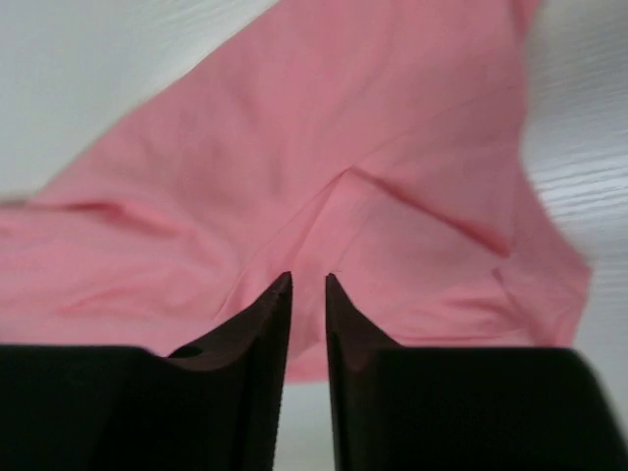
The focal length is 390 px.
shallower of pixel (276, 211) and pixel (430, 142): Pixel (430, 142)
distance from camera to pixel (190, 200): 222 millimetres
depth at the creased pink cloth located at (324, 147): 190 millimetres
pixel (580, 243) observed depth: 187 millimetres
depth reading for pixel (121, 128): 214 millimetres
